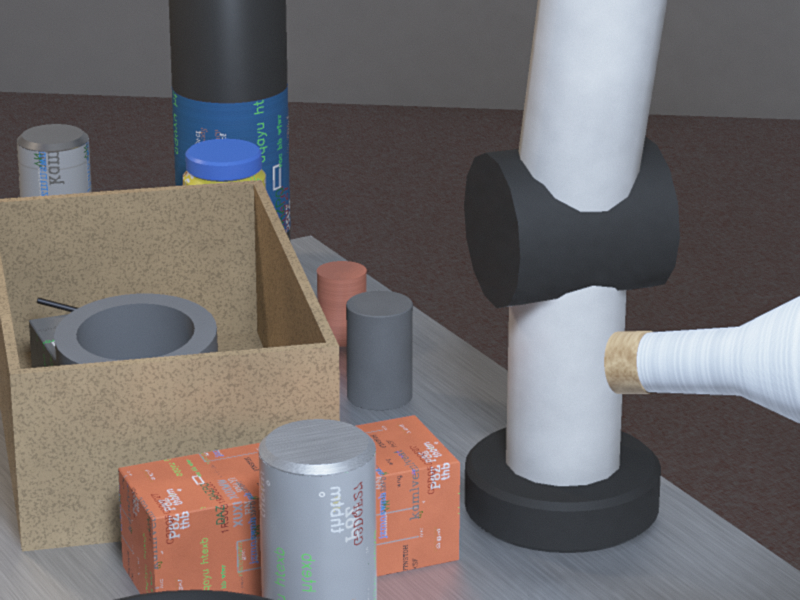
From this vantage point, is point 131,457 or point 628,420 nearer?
point 131,457

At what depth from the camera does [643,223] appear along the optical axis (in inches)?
57.29

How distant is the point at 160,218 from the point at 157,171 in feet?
8.499

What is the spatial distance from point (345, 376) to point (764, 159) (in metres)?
2.750

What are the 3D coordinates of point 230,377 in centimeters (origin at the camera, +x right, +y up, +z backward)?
(-10.3, -4.7, -150.0)

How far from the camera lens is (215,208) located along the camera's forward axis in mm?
1771

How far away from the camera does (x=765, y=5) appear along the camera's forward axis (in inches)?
177.99

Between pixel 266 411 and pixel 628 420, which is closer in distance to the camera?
pixel 266 411

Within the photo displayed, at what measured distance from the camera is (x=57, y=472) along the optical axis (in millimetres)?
1500

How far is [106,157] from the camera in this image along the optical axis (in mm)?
4404

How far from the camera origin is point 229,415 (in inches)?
59.44

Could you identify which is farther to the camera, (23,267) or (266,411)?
(23,267)

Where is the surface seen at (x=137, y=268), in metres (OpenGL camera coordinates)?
(-0.190, 0.023, -1.776)

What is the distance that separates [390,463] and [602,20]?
0.984 ft

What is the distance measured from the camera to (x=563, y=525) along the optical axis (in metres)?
1.502

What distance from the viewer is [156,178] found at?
430.5 cm

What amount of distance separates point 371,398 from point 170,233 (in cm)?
20.0

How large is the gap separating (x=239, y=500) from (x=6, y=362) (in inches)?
7.27

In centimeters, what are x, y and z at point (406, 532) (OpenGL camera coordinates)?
(0.4, -14.0, -148.2)

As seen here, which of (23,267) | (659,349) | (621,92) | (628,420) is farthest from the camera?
(628,420)

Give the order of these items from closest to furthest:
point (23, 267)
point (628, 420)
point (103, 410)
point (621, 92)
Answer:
1. point (621, 92)
2. point (103, 410)
3. point (23, 267)
4. point (628, 420)

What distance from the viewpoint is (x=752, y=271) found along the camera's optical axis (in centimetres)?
391.3

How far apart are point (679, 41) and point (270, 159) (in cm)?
280.2
